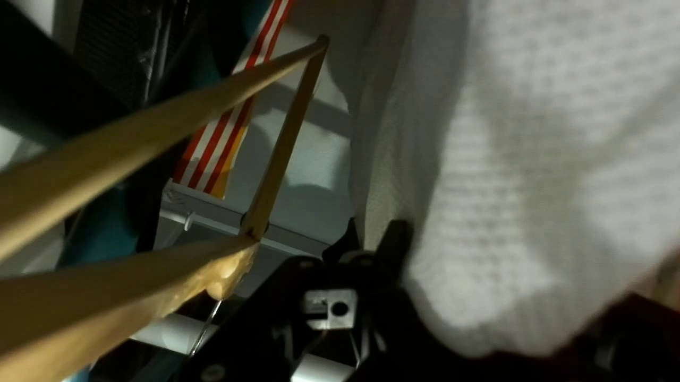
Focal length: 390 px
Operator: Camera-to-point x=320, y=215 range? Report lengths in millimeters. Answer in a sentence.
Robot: The camera is separated from point x=320, y=215 by 539 millimetres.
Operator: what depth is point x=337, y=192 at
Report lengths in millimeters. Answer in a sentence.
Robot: As far as I can tell, point x=337, y=192 is 524 millimetres from the camera.
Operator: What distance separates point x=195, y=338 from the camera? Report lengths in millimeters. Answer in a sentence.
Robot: Seen from the camera, point x=195, y=338 lies at a depth of 287 millimetres.
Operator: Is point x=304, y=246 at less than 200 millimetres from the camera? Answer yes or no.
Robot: no
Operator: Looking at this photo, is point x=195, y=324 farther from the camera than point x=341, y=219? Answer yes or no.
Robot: no
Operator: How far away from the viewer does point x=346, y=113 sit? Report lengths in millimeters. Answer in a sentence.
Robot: Looking through the camera, point x=346, y=113 is about 479 millimetres away.
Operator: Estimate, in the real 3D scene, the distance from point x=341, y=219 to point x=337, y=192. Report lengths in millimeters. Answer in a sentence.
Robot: Taking depth into account, point x=341, y=219 and point x=337, y=192 are 42 millimetres apart.
